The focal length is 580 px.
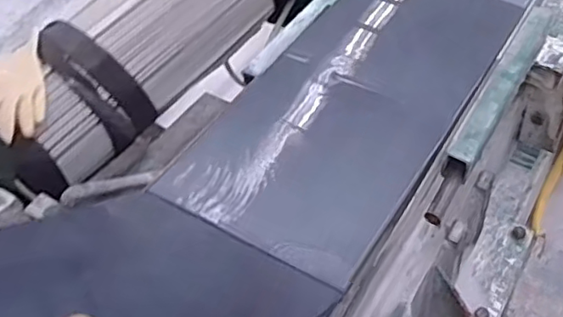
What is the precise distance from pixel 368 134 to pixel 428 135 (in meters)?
0.09

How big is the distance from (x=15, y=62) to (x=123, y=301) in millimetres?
608

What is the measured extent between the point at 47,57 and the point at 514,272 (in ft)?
2.85

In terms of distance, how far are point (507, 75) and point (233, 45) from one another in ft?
1.86

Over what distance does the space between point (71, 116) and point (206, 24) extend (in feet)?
0.93

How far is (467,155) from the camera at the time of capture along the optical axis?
76.9cm

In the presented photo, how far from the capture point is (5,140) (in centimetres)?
96.3

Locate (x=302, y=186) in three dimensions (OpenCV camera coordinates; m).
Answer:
(0.033, 0.037, 0.798)

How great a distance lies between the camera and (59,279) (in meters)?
0.56

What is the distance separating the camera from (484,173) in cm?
91.4

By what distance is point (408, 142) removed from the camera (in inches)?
32.01

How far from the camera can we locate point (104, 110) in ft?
3.42

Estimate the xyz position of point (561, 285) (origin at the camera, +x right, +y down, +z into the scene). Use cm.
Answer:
(52.3, 24.1, 101.3)

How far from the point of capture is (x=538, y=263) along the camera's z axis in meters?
1.03

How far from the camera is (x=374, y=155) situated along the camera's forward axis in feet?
2.67

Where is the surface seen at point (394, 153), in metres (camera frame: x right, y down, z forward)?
(0.161, -0.007, 0.808)

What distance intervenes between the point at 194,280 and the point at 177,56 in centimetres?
57.2

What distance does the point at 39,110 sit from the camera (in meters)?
1.00
